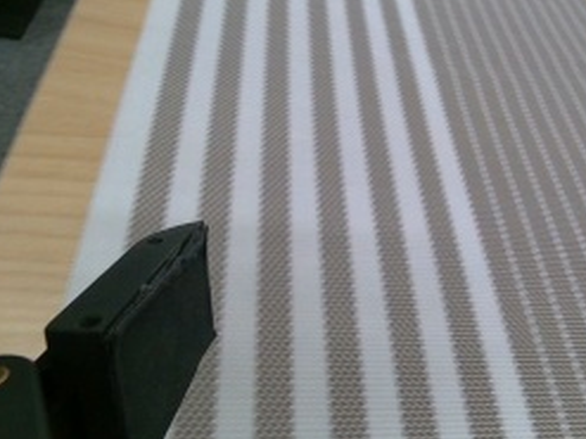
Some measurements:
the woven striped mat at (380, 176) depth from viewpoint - 0.22 metres
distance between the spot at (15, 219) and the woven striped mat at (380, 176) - 0.14 metres
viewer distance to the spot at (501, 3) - 0.34 metres
